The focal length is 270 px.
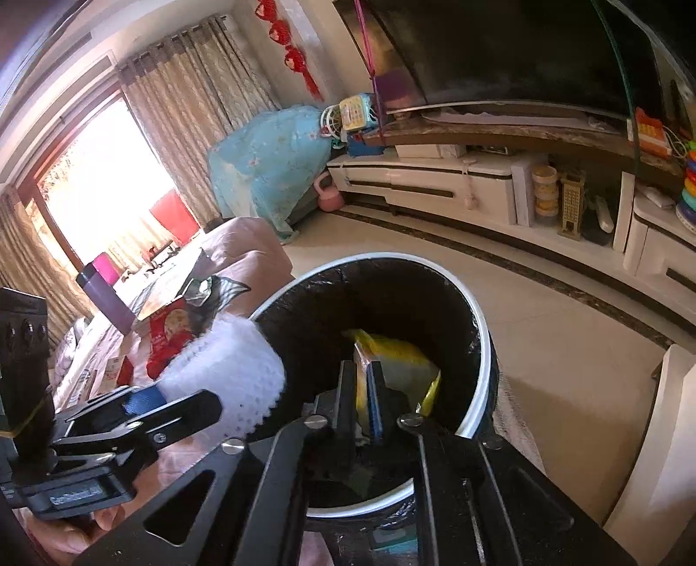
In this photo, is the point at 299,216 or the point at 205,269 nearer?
the point at 205,269

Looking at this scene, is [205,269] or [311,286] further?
[205,269]

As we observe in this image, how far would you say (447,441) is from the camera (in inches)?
2.87

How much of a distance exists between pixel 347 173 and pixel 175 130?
5.373 ft

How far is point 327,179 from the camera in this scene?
1529 mm

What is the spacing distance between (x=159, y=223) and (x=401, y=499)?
385.0 cm

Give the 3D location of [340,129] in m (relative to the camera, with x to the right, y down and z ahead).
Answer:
(-0.068, -0.972, 1.329)

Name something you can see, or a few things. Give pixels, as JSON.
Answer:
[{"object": "foam net", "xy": [235, 370]}, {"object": "yellow wrapper", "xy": [396, 357]}, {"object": "purple bottle", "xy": [109, 301]}]

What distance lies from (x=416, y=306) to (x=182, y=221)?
11.976 ft

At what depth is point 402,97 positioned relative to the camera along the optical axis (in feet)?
3.144

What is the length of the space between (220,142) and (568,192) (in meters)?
2.340

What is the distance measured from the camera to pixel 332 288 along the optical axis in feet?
0.797

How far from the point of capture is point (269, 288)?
0.344 metres

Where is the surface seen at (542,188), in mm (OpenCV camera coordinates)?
(564, -326, 600)

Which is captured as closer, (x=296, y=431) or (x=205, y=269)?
(x=296, y=431)

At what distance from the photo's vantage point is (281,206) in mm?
1484

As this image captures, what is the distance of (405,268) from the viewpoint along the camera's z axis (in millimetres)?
202

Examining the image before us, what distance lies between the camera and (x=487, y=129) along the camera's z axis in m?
0.622
